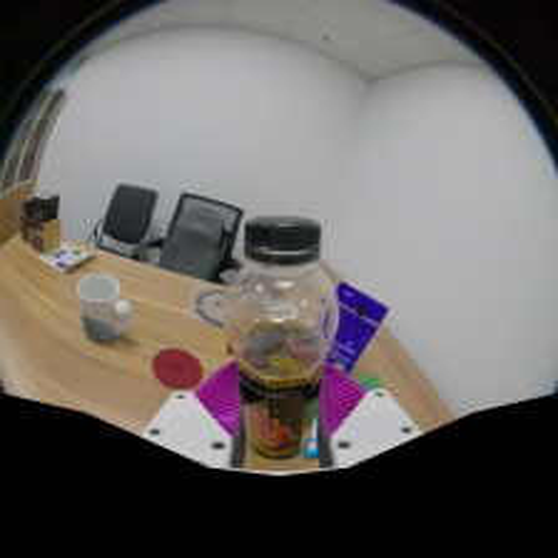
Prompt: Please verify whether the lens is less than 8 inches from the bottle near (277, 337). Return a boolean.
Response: True

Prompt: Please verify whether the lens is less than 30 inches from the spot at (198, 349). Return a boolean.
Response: True

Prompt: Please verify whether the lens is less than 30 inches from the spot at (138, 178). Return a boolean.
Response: False

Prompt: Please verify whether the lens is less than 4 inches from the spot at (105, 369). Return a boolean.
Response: False

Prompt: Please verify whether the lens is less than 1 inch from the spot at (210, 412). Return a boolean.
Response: False

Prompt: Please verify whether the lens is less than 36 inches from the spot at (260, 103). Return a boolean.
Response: False

